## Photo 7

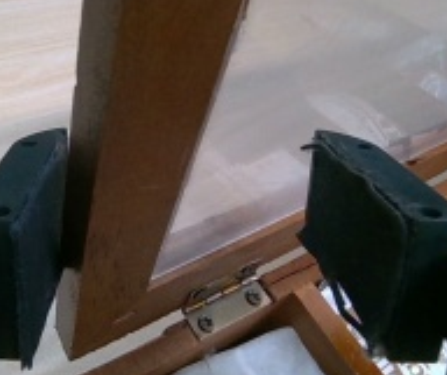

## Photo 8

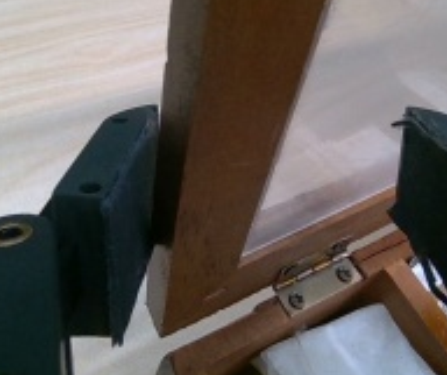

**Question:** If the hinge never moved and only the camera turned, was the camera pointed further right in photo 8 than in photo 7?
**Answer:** No.

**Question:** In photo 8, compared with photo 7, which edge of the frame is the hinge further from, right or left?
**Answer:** Left.

